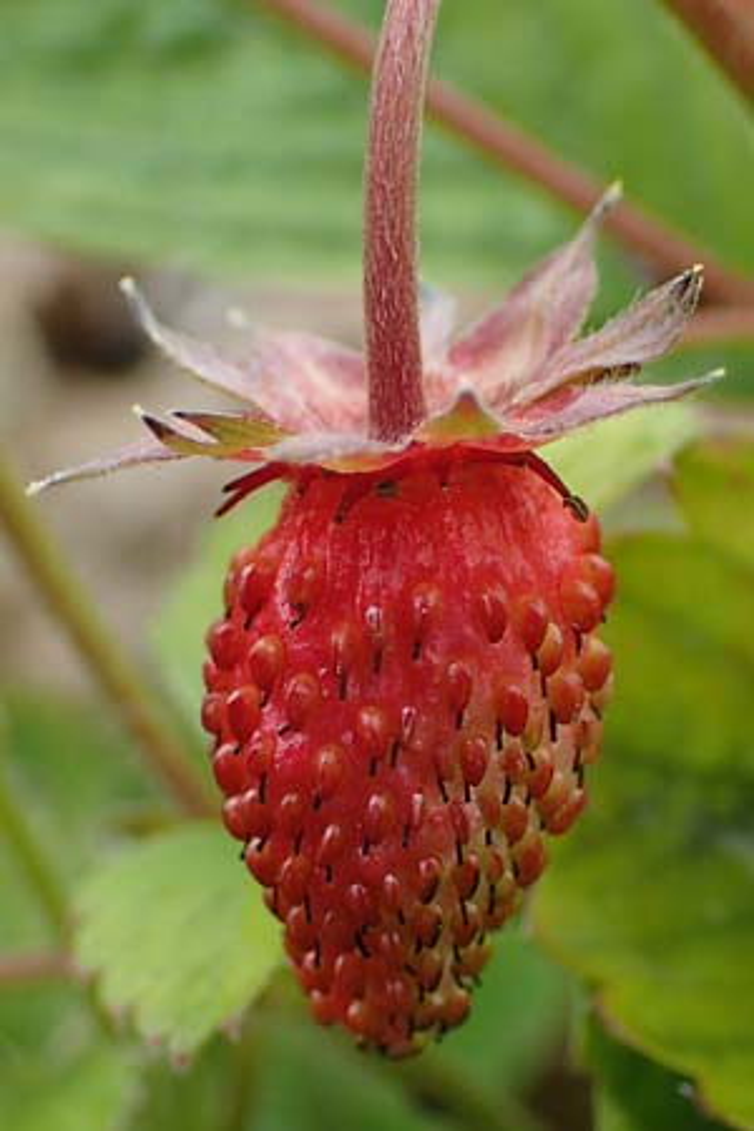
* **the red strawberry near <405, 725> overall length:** 1.8 cm
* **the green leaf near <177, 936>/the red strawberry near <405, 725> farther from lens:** The green leaf
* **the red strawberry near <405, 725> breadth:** 1.2 cm
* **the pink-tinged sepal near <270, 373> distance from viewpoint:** 11.5 cm
